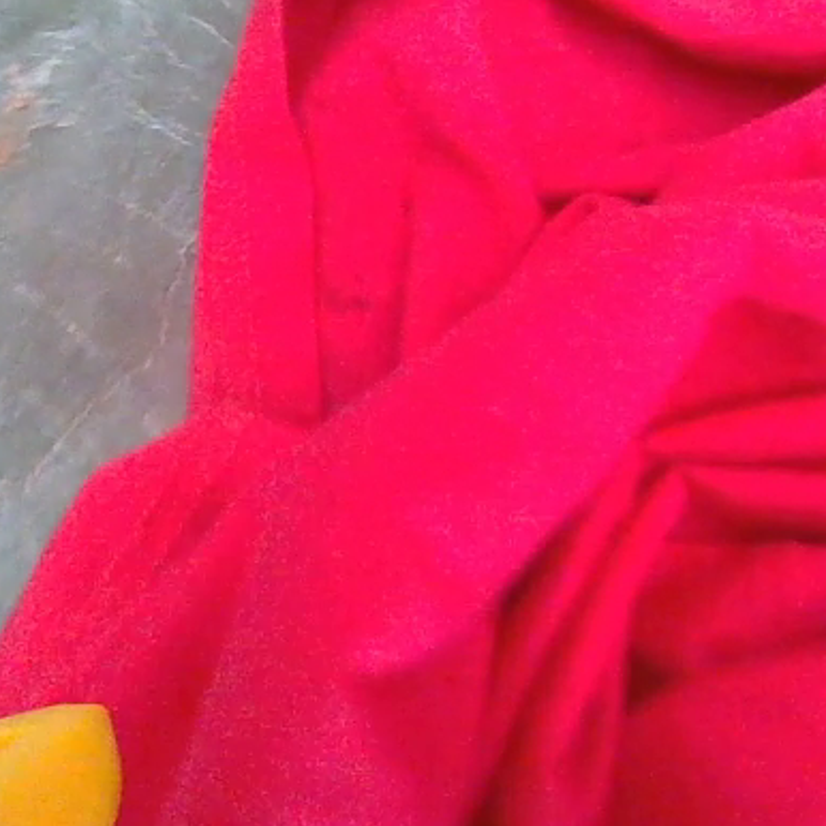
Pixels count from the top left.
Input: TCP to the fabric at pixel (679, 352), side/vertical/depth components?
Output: 3.2 centimeters right, 2.1 centimeters up and 5.9 centimeters forward, relative to the hand.
